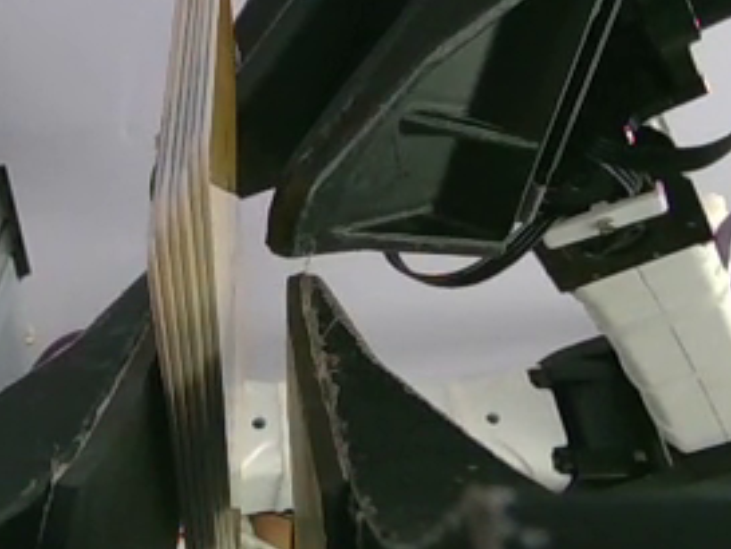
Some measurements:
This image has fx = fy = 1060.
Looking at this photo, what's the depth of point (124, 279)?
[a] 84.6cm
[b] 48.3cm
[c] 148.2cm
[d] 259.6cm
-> a
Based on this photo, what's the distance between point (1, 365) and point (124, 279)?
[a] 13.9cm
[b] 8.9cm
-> a
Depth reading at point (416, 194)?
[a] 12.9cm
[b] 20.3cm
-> b
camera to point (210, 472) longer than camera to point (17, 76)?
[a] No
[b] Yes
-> a
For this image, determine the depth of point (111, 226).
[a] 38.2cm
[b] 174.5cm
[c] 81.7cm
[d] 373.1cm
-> c
